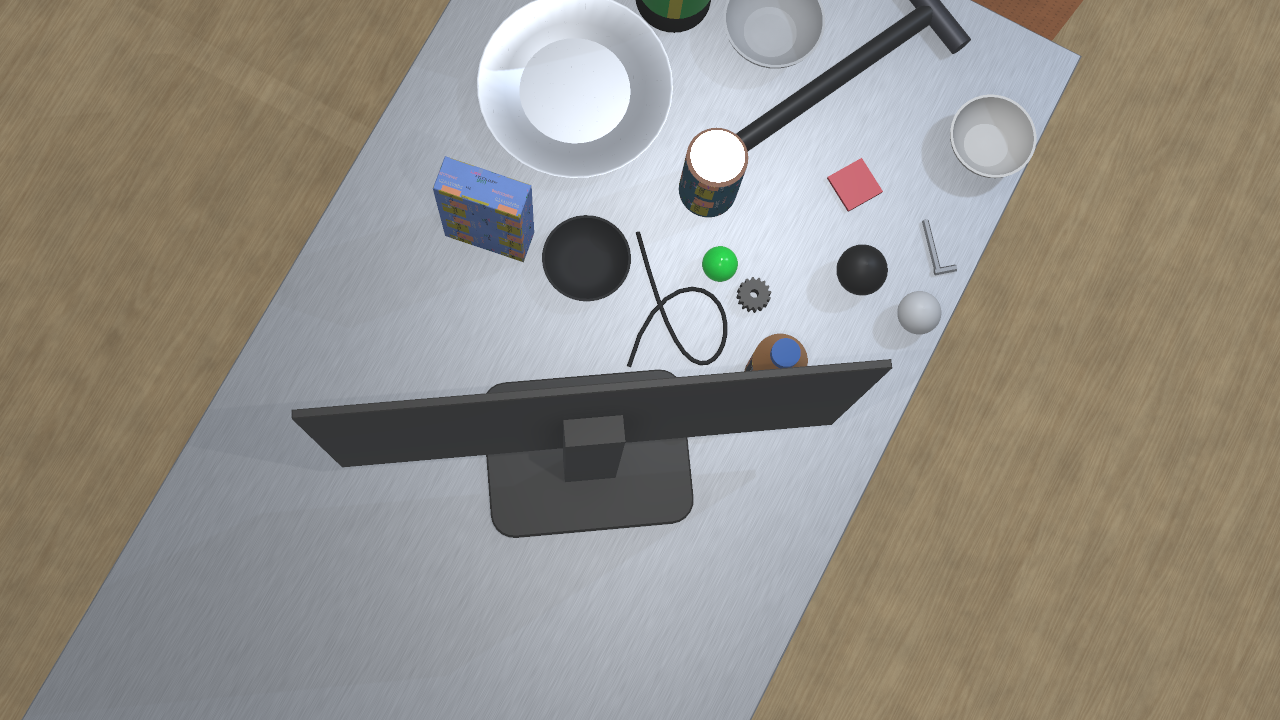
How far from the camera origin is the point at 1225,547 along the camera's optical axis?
2492 millimetres

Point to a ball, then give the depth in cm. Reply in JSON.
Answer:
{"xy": [862, 269], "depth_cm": 174.6}

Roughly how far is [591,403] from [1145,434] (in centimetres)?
139.9

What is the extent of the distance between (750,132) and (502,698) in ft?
2.231

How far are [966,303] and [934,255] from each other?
2.520 feet

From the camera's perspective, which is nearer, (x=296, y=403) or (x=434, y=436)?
(x=434, y=436)

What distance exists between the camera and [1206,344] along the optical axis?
255.5 centimetres

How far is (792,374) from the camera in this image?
1366 millimetres

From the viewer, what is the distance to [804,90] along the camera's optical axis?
181.7 cm

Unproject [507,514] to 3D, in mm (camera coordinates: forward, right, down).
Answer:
(1722, -143, 166)

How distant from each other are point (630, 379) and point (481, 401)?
0.427 metres

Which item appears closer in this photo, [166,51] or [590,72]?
[590,72]

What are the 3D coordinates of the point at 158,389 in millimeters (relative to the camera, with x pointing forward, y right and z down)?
(2459, -740, 45)

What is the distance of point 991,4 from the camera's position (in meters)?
2.428

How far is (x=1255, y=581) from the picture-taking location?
8.149 ft

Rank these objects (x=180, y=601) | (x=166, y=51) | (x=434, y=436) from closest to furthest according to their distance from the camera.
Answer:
(x=434, y=436) < (x=180, y=601) < (x=166, y=51)

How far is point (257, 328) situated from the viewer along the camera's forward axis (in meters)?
1.758

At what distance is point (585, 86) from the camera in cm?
182.6
